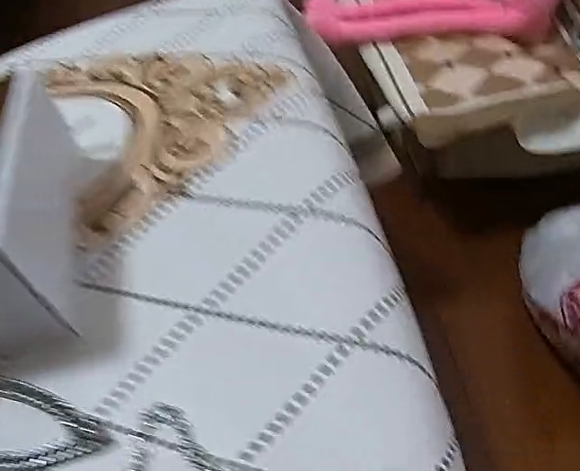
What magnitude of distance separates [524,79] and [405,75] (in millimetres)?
150

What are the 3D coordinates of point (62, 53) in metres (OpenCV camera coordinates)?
(-0.169, -0.146, 0.384)

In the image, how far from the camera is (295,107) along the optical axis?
11.73 inches

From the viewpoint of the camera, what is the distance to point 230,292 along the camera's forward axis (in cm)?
23.2

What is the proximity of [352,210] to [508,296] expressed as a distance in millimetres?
528

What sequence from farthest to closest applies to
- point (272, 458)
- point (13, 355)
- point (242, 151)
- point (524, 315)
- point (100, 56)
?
point (524, 315), point (100, 56), point (242, 151), point (13, 355), point (272, 458)

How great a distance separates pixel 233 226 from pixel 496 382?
503 mm

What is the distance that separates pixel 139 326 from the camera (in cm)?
22.8

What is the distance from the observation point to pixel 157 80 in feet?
1.099

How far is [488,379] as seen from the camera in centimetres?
63.5

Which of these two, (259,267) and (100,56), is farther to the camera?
(100,56)

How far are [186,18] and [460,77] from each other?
1.304ft

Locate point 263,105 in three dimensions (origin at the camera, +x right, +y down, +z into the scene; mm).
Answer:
(-14, -73, 303)

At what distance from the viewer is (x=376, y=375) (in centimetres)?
20.1

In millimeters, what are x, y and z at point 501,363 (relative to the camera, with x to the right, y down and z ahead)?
(265, 152, 644)

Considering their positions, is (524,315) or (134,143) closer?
(134,143)

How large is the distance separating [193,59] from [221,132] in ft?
0.263

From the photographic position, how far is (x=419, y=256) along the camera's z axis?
75.3 centimetres

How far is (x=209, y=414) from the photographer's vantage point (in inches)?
7.88

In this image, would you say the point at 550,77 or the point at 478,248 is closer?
the point at 550,77

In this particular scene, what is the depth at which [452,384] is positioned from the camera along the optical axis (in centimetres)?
63.7

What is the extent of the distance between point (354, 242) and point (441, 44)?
56.1 cm

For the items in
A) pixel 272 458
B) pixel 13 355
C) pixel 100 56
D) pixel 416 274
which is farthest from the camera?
pixel 416 274
